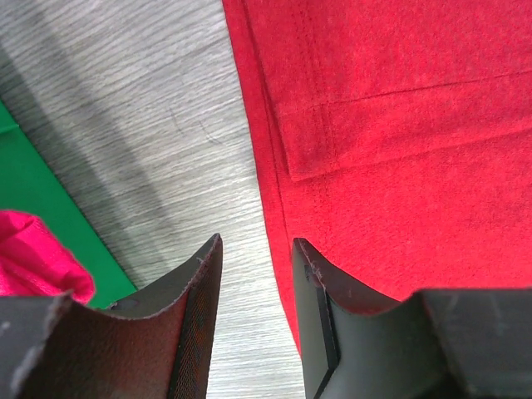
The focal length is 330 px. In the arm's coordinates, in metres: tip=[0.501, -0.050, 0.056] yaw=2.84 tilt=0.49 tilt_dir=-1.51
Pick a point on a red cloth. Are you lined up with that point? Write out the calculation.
Red cloth: at (388, 108)
Where the gripper would land: (272, 207)
Gap right in the image ≈ 0.053 m
Gap up in the image ≈ 0.056 m
Image right, in the arm's axes = (cos(yaw), sin(yaw)) = (cos(2.84), sin(2.84)) = (-0.955, 0.297)
Image up, in the arm's axes = (-sin(yaw), cos(yaw)) = (-0.297, -0.955)
Move = gap right · image right + gap up · image up = 0.053 · (-0.955, 0.297) + 0.056 · (-0.297, -0.955) = (-0.067, -0.038) m
New position = tip + move = (0.501, -0.050) + (-0.067, -0.038) = (0.434, -0.088) m
Distance to move = √((-0.067)² + (-0.038)²) = 0.077 m
Lined up (within 0.02 m)? 0.077 ≥ 0.02, so no
